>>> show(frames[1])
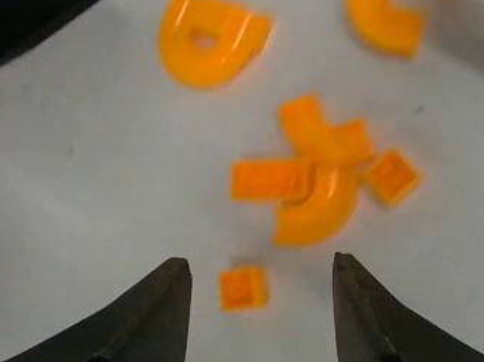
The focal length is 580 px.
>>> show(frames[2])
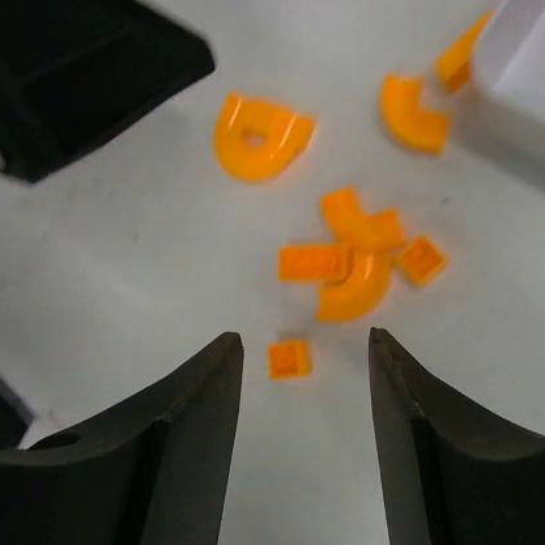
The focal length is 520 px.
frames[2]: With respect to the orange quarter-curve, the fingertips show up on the left side of the frame.
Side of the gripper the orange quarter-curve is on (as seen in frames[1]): right
